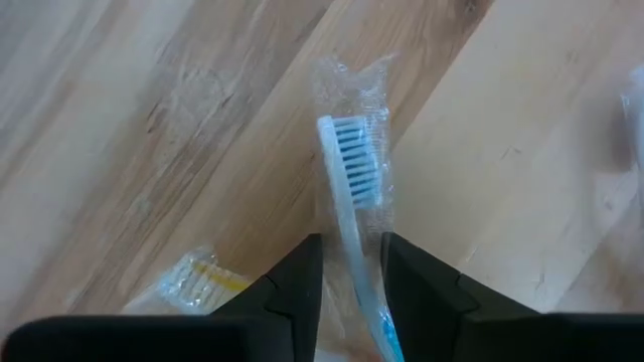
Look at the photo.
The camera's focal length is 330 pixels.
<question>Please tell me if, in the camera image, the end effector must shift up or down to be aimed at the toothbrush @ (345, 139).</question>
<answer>Shift up.</answer>
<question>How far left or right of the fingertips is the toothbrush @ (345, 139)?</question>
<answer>Something like 0.3 cm to the left.</answer>
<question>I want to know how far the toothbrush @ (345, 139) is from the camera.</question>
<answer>About 10.2 cm from the camera.</answer>
